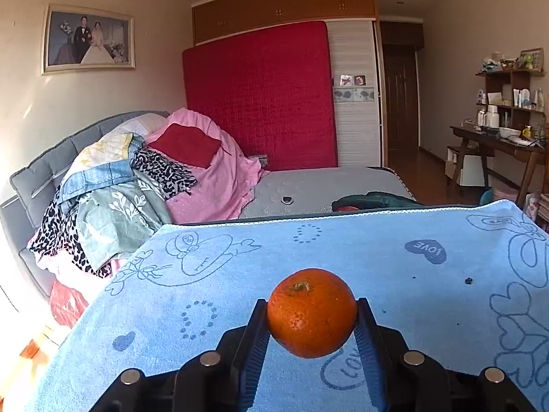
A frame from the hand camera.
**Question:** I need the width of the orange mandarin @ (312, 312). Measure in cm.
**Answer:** 4 cm

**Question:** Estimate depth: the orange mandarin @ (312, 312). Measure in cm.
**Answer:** 10 cm

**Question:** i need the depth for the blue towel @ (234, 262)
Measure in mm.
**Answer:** 412 mm

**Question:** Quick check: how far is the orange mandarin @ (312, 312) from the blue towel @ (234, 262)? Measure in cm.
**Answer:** 33 cm

